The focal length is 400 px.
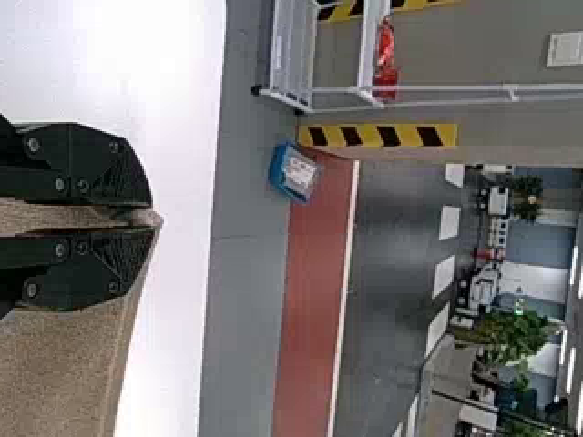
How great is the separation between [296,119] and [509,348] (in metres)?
7.643

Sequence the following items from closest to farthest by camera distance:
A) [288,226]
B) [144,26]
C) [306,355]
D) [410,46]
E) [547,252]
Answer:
1. [144,26]
2. [410,46]
3. [288,226]
4. [306,355]
5. [547,252]

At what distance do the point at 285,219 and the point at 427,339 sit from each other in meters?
4.931

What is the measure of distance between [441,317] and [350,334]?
456.0cm

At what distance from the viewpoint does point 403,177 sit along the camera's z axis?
160.48 inches

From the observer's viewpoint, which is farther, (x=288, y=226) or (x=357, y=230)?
(x=357, y=230)

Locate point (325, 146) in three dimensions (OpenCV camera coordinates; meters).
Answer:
(0.178, -0.381, 2.094)

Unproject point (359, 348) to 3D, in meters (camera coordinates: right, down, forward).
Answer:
(0.597, 1.141, 3.462)

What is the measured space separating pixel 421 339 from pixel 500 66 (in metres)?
4.902

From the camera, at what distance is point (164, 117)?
1.138 ft

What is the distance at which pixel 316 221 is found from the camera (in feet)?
8.041

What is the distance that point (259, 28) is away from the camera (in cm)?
175.6

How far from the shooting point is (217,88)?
15.67 inches

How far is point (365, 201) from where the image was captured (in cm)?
320.7

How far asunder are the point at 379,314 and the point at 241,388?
2.231 metres

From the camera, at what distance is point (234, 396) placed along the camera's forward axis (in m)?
1.873

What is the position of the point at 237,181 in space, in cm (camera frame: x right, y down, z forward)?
(-23.6, -16.4, 173.1)

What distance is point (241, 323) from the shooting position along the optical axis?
187.2 cm

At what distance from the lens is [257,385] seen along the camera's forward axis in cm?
204.9

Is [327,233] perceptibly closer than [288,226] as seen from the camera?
No

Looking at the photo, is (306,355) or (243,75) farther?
(306,355)

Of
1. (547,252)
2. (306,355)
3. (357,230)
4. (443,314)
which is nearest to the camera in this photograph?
(306,355)

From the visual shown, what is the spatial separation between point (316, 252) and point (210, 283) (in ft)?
3.239
